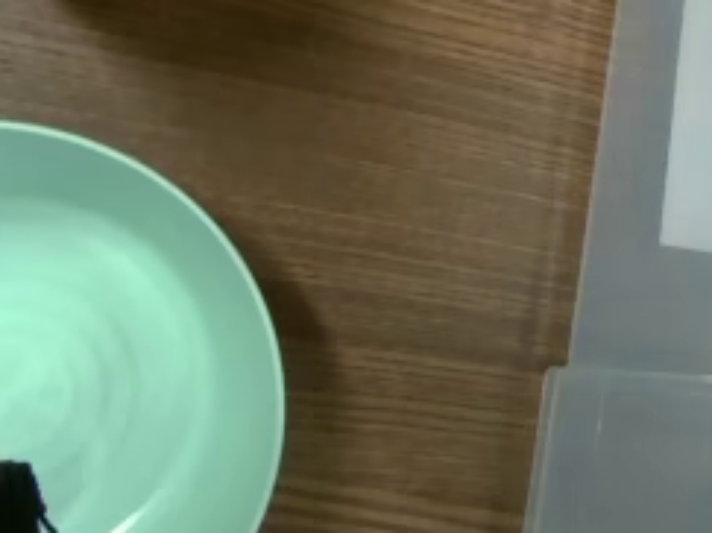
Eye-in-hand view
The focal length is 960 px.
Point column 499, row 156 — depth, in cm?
~26.7 cm
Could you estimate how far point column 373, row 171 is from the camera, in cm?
~26.0 cm
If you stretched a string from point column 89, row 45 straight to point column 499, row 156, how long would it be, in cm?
~11.2 cm
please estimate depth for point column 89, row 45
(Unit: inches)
~9.7 in
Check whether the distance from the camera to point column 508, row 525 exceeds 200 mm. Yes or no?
yes
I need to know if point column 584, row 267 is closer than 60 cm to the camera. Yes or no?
yes
